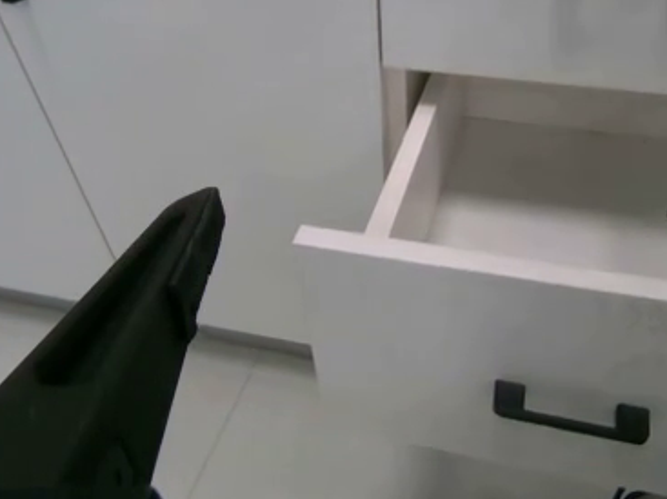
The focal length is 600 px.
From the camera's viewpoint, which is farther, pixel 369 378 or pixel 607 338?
pixel 369 378

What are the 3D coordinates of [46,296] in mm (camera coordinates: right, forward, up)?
(-451, 1012, -75)

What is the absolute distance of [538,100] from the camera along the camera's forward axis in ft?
2.290

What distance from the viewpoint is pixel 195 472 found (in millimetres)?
817

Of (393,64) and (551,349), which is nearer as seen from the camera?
(551,349)

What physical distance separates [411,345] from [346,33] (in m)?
0.275

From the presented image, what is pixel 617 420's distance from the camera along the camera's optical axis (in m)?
0.377

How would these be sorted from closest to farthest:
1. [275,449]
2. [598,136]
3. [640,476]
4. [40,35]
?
[640,476]
[40,35]
[598,136]
[275,449]

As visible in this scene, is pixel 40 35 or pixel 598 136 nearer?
pixel 40 35

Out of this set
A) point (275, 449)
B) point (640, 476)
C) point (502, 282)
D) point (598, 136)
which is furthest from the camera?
point (275, 449)

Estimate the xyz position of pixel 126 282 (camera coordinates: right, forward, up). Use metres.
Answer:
(-0.034, 0.104, -0.006)

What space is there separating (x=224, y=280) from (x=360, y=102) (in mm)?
334

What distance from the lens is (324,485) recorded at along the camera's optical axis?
30.70 inches

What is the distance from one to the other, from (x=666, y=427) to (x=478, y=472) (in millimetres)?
422

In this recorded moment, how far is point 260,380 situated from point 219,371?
0.227 ft

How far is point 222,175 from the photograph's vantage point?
2.183 ft

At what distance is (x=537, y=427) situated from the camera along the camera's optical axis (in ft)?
1.377

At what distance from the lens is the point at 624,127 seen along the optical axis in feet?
2.241

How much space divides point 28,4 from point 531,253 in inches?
21.06

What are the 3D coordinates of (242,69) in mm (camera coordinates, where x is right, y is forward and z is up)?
(-83, 568, 166)

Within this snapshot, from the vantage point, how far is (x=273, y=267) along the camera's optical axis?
739 millimetres

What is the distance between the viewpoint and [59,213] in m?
0.795

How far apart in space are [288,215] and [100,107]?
0.221 metres
